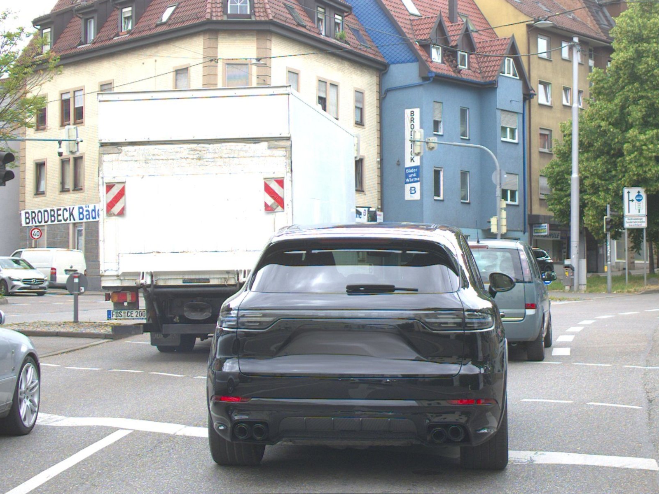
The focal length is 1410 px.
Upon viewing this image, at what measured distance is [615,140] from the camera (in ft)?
188

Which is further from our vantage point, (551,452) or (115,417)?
(115,417)

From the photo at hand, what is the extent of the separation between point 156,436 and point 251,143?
282 inches

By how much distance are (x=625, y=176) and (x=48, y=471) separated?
50.0 m

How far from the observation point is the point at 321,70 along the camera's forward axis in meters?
64.0

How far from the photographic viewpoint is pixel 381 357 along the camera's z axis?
27.6 ft

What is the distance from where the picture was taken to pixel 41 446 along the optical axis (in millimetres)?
10460

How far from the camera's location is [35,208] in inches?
2798

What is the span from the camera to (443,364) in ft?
27.7

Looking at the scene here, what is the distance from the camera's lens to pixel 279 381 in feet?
27.7

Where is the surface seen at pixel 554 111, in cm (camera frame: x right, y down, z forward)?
(1256, -752, 7879)

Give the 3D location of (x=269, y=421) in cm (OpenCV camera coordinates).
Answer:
(-36, 105, 856)

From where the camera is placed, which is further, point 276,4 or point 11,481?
point 276,4

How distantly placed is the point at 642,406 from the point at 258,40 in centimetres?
4859

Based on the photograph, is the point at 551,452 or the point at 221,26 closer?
the point at 551,452

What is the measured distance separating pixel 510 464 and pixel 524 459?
112cm

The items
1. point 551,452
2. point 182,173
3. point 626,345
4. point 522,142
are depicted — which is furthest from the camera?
point 522,142

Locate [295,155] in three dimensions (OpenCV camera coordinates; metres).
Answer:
(-0.43, -1.14, 17.61)

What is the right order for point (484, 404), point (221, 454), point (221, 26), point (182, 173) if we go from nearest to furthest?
point (484, 404) < point (221, 454) < point (182, 173) < point (221, 26)

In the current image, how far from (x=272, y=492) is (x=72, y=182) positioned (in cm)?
6171

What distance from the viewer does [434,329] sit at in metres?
8.28

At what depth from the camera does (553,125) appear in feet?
258

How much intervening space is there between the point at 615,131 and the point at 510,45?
17592 mm
